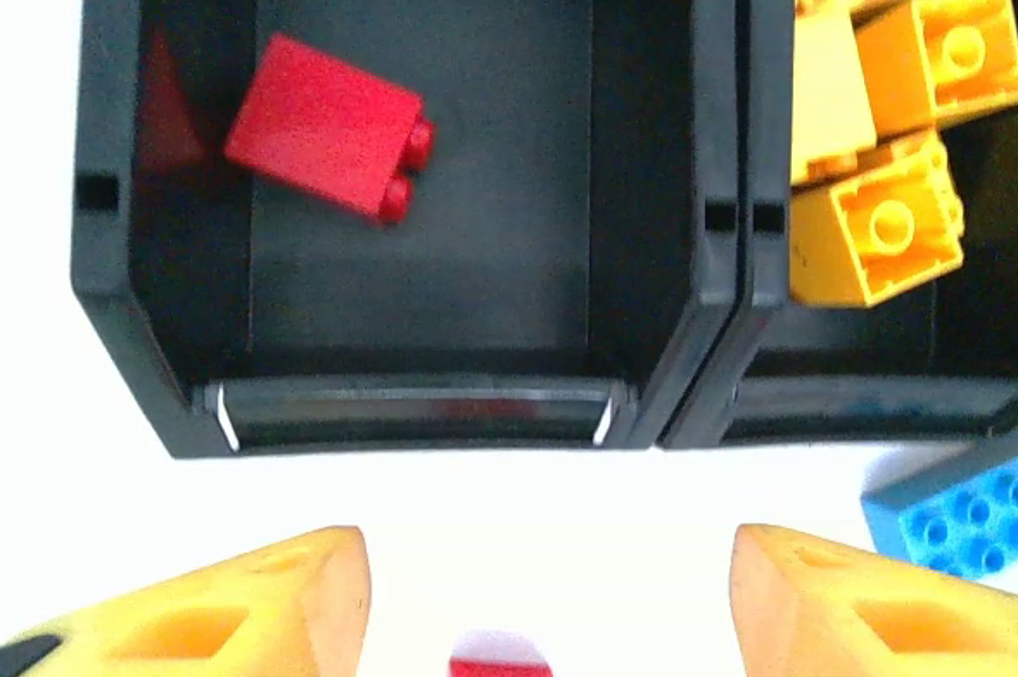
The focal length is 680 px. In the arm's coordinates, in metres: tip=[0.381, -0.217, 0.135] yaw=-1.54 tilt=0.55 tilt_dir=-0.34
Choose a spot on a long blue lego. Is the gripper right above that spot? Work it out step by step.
Long blue lego: at (989, 506)
Spot straight below the gripper: (476, 459)
Gap right in the image ≈ 0.162 m
Gap up in the image ≈ -0.023 m
Image right, in the arm's axes = (cos(yaw), sin(yaw)) = (cos(-1.54), sin(-1.54)) = (0.031, -1.000)
Image up, in the arm's axes = (-sin(yaw), cos(yaw)) = (1.000, 0.031)
Move = gap right × image right + gap up × image up = 0.162 × (0.031, -1.000) + (-0.023) × (1.000, 0.031) = (-0.018, -0.163) m
Target = tip + move = (0.381, -0.217) + (-0.018, -0.163) = (0.363, -0.380) m
Distance to move = √((-0.018)² + (-0.163)²) = 0.164 m
Lined up (within 0.02 m)? 0.164 ≥ 0.02, so no
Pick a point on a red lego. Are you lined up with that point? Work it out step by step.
Red lego: at (329, 130)
Spot straight below the gripper: (476, 459)
Gap right in the image ≈ -0.036 m
Gap up in the image ≈ 0.082 m
Image right, in the arm's axes = (cos(yaw), sin(yaw)) = (cos(-1.54), sin(-1.54)) = (0.031, -1.000)
Image up, in the arm's axes = (-sin(yaw), cos(yaw)) = (1.000, 0.031)
Move = gap right × image right + gap up × image up = -0.036 × (0.031, -1.000) + 0.082 × (1.000, 0.031) = (0.081, 0.039) m
Target = tip + move = (0.381, -0.217) + (0.081, 0.039) = (0.462, -0.178) m
Distance to move = √(0.081² + 0.039²) = 0.090 m
Lined up (within 0.02 m)? 0.090 ≥ 0.02, so no
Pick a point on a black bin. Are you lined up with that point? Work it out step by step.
Black bin: at (547, 303)
Spot straight below the gripper: (476, 459)
Gap right in the image ≈ 0.025 m
Gap up in the image ≈ 0.042 m
Image right, in the arm's axes = (cos(yaw), sin(yaw)) = (cos(-1.54), sin(-1.54)) = (0.031, -1.000)
Image up, in the arm's axes = (-sin(yaw), cos(yaw)) = (1.000, 0.031)
Move = gap right × image right + gap up × image up = 0.025 × (0.031, -1.000) + 0.042 × (1.000, 0.031) = (0.043, -0.024) m
Target = tip + move = (0.381, -0.217) + (0.043, -0.024) = (0.424, -0.241) m
Distance to move = √(0.043² + (-0.024)²) = 0.049 m
Lined up (within 0.02 m)? 0.049 ≥ 0.02, so no
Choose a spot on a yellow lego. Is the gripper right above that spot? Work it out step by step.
Yellow lego: at (942, 63)
Spot straight below the gripper: (476, 459)
Gap right in the image ≈ 0.128 m
Gap up in the image ≈ 0.107 m
Image right, in the arm's axes = (cos(yaw), sin(yaw)) = (cos(-1.54), sin(-1.54)) = (0.031, -1.000)
Image up, in the arm's axes = (-sin(yaw), cos(yaw)) = (1.000, 0.031)
Move = gap right × image right + gap up × image up = 0.128 × (0.031, -1.000) + 0.107 × (1.000, 0.031) = (0.111, -0.125) m
Target = tip + move = (0.381, -0.217) + (0.111, -0.125) = (0.492, -0.342) m
Distance to move = √(0.111² + (-0.125)²) = 0.167 m
Lined up (within 0.02 m)? 0.167 ≥ 0.02, so no
